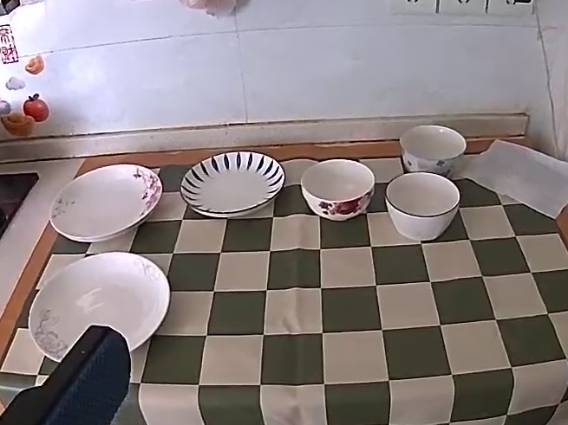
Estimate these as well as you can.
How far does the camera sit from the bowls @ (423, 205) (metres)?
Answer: 0.825 metres.
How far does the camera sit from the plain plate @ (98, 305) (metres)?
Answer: 0.676 metres.
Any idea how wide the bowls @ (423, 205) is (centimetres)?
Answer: 10.6 centimetres.
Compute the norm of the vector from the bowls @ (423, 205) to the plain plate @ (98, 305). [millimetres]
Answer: 508 millimetres.
